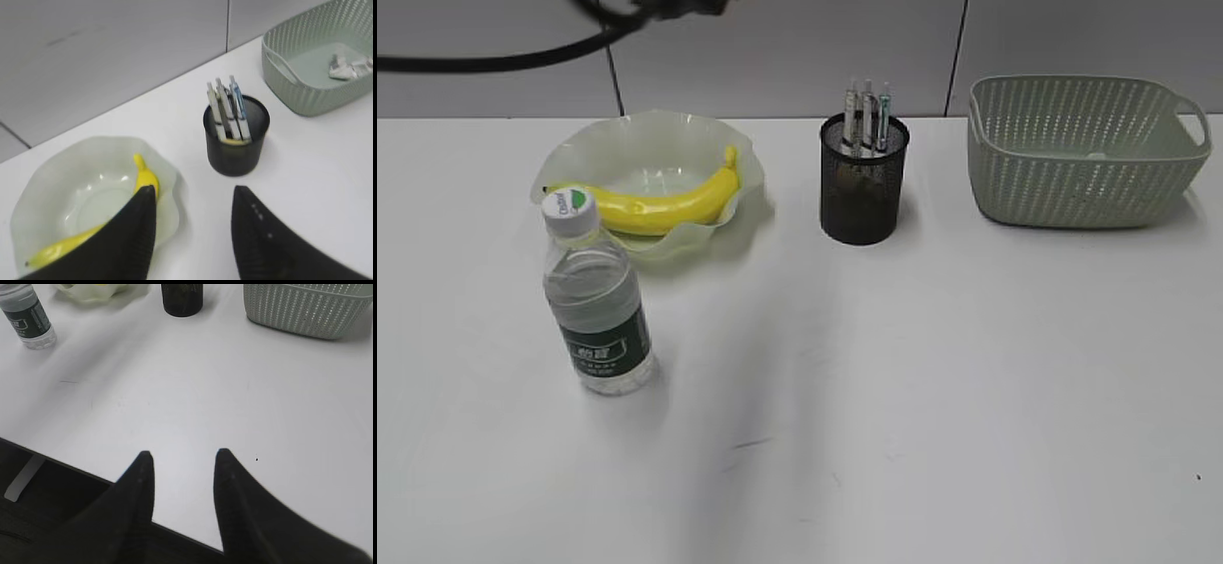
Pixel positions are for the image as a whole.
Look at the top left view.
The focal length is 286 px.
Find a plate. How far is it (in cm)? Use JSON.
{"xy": [76, 169], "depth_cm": 41.2}
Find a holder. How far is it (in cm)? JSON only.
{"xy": [236, 146], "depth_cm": 33.1}
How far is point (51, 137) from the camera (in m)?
0.483
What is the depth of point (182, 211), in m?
0.400
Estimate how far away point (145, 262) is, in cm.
10.1
